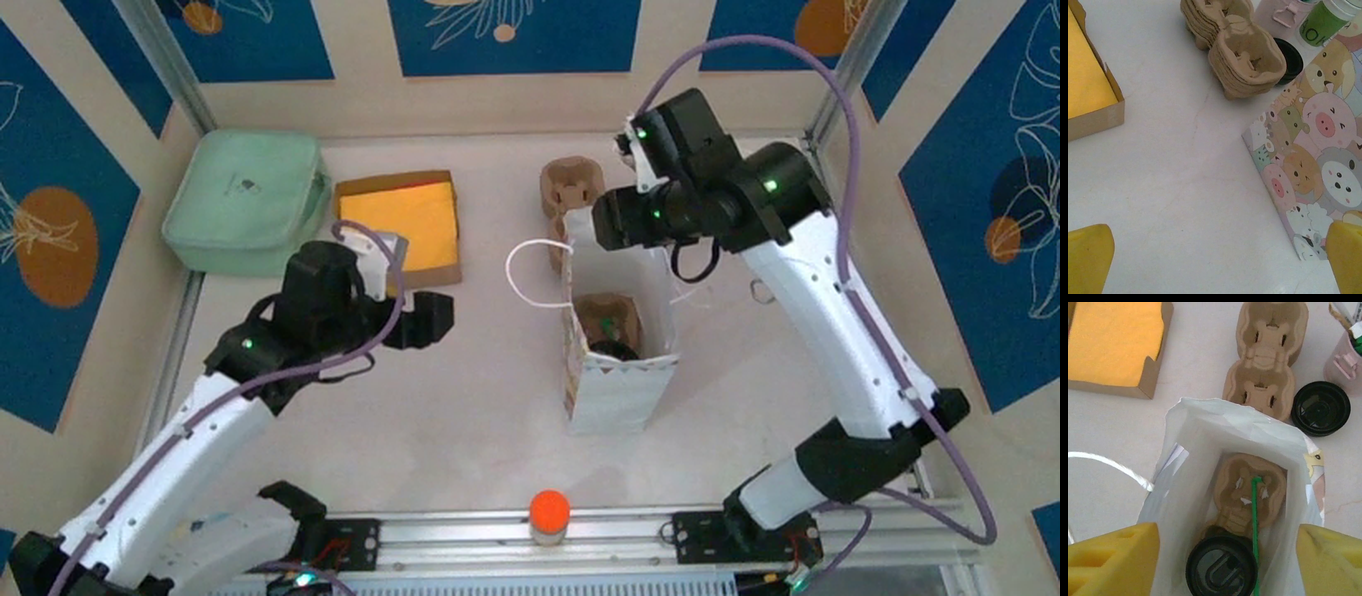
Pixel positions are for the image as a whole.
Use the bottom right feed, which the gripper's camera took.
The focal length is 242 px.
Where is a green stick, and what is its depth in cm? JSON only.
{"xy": [1255, 528], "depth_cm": 37.5}
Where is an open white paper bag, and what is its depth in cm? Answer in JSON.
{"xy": [1177, 486], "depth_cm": 23.8}
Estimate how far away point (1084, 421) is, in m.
0.479
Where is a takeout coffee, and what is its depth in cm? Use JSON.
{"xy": [1221, 566], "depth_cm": 28.9}
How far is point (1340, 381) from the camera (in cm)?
39.1
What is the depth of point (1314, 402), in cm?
40.8
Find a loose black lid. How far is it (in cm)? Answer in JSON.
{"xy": [1321, 408], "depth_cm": 40.4}
